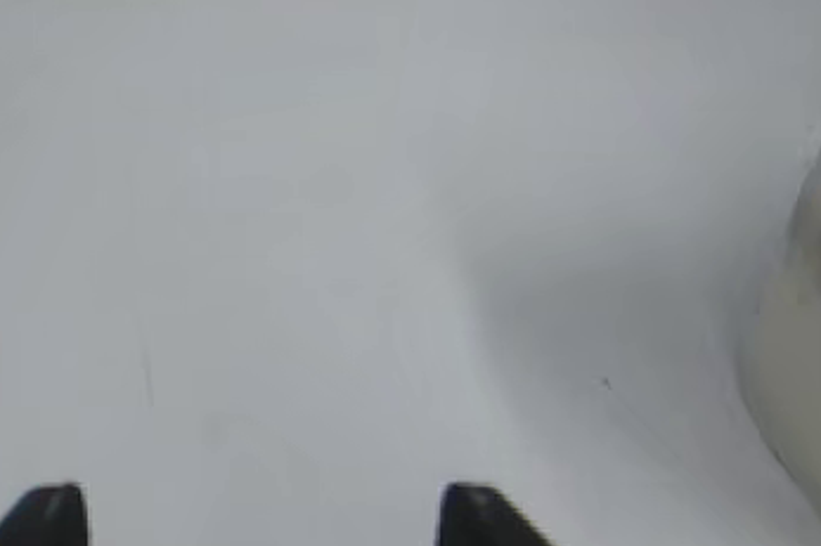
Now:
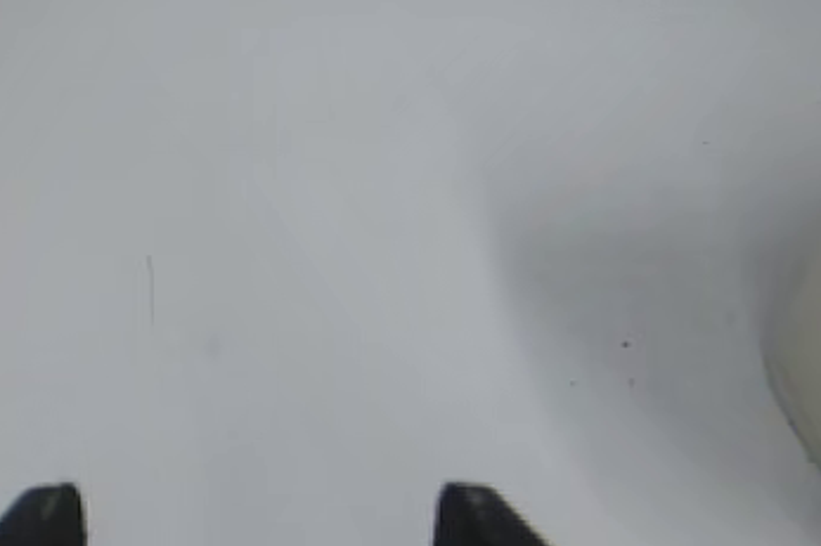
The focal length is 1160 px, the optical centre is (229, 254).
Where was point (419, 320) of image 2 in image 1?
[407, 378]
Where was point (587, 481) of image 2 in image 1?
[580, 518]
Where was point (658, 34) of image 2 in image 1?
[607, 83]
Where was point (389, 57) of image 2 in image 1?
[354, 129]
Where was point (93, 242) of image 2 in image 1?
[89, 333]
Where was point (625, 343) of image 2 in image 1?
[604, 382]
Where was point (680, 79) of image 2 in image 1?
[631, 124]
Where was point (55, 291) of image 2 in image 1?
[57, 385]
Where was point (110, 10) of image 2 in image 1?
[86, 109]
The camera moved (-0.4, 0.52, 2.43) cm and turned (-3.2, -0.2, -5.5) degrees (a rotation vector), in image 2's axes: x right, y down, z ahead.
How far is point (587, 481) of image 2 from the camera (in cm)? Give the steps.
Same point in image 1: (580, 518)
Lens distortion: small
Without the rotation = (580, 518) rotated by (3.2, 0.2, 5.5) degrees = (557, 483)
Disparity in x = 557 - 587 = -30 px
Pixels from centre = 557 - 229 = 328 px
Depth = (focal length * move right - pixels from centre * move ahead) / disparity = (1160 * (-0.4) - 328 * 2.43) / (-30) = (-464 - 797.04) / (-30) = -1261.04 / (-30) = 42.0 cm
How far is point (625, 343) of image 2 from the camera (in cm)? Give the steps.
Same point in image 1: (604, 382)
Lens distortion: small
Without the rotation = (604, 382) rotated by (3.2, 0.2, 5.5) degrees = (596, 352)
Disparity in x = 596 - 625 = -29 px
Pixels from centre = 596 - 229 = 367 px
Depth = (focal length * move right - pixels from centre * move ahead) / disparity = (1160 * (-0.4) - 367 * 2.43) / (-29) = (-464 - 891.81) / (-29) = -1355.81 / (-29) = 46.8 cm
